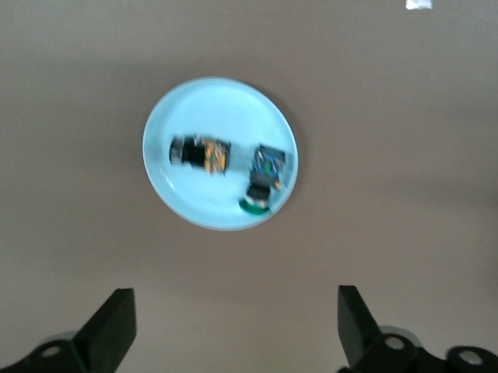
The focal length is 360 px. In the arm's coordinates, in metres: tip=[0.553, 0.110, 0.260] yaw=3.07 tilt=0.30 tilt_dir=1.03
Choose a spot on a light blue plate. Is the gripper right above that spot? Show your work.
Light blue plate: pixel (219, 108)
Going straight down, the gripper lands at: (282, 136)
Gap right in the image: about -0.072 m
Gap up in the image: about 0.032 m
Image right, in the arm's axes = (cos(yaw), sin(yaw)) = (cos(3.07), sin(3.07)) = (-0.997, 0.072)
Image up, in the arm's axes = (-sin(yaw), cos(yaw)) = (-0.072, -0.997)
Move = gap right * image right + gap up * image up = -0.072 * (-0.997, 0.072) + 0.032 * (-0.072, -0.997) = (0.069, -0.037) m
Goal = tip + move = (0.553, 0.110) + (0.069, -0.037) = (0.622, 0.073) m
Length of the move = sqrt(0.069^2 + (-0.037)^2) = 0.078 m
Lined up (within 0.02 m)? 0.078 >= 0.02, so no
